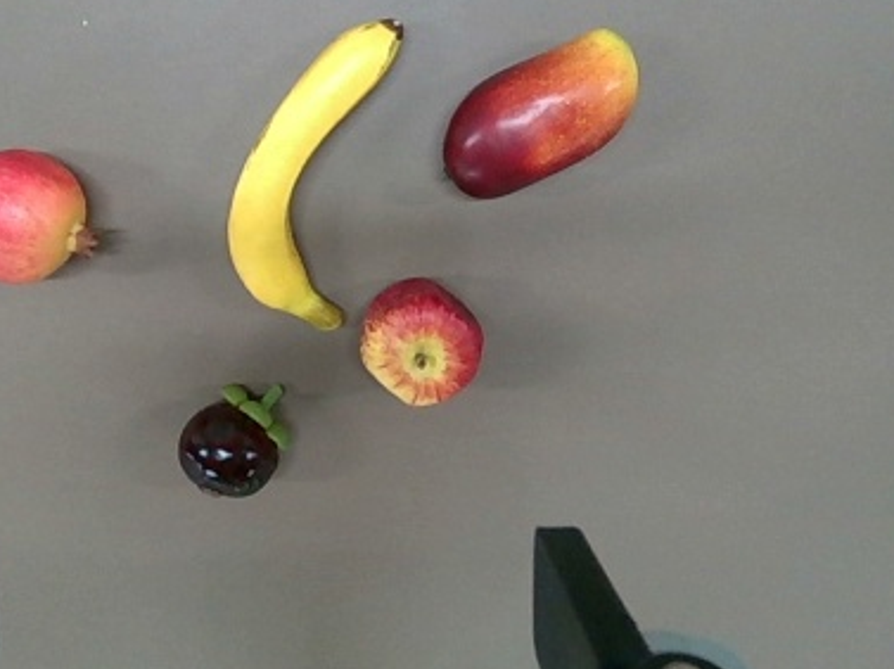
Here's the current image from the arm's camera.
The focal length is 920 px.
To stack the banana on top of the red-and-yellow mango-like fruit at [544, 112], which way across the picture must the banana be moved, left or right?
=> right
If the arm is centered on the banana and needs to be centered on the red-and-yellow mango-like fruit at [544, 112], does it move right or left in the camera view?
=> right
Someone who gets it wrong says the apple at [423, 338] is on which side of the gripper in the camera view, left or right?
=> left
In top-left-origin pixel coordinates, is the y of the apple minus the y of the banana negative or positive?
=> positive
